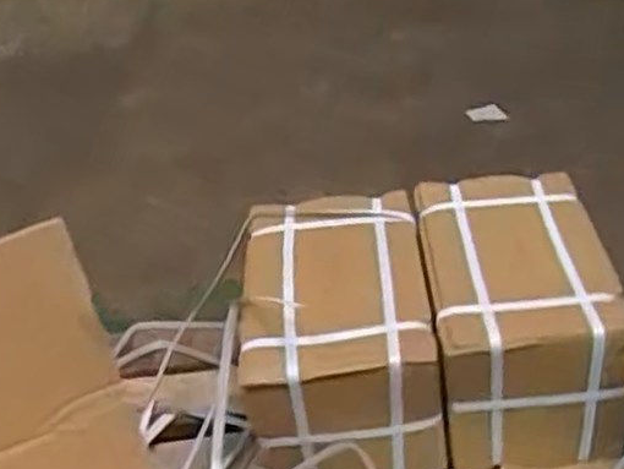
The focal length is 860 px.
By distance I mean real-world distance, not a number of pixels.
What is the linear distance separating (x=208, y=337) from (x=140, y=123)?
3.275 ft

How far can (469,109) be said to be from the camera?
198.1 centimetres

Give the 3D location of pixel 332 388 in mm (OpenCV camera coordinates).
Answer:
(22, 161, 907)

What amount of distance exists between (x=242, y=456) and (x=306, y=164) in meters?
1.197

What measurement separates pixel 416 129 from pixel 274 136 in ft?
1.232

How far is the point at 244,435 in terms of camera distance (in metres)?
1.074

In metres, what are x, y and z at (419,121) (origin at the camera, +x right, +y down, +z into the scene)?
(0.258, -0.270, 2.041)

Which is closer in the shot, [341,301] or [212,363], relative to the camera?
[341,301]

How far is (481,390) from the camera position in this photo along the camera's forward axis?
91.0 centimetres

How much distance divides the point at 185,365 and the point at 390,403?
376mm

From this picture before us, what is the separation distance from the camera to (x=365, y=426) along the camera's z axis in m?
0.937

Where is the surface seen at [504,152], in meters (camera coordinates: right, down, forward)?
(0.456, -0.194, 1.993)

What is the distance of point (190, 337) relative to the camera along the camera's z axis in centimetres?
121.6

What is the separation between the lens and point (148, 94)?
2.147 metres

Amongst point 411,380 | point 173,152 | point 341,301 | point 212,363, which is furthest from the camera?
point 173,152

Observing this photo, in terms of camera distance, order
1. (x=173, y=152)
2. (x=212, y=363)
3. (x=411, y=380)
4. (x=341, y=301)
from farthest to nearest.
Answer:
(x=173, y=152) → (x=212, y=363) → (x=341, y=301) → (x=411, y=380)

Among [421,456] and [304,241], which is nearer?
[421,456]

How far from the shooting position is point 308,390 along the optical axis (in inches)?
35.61

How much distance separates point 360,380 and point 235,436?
0.807 ft

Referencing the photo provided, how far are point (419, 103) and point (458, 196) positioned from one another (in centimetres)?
98.8

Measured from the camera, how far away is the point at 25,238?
392 mm

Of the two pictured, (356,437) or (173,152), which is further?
(173,152)

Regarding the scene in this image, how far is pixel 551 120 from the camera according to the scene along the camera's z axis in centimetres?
194.3
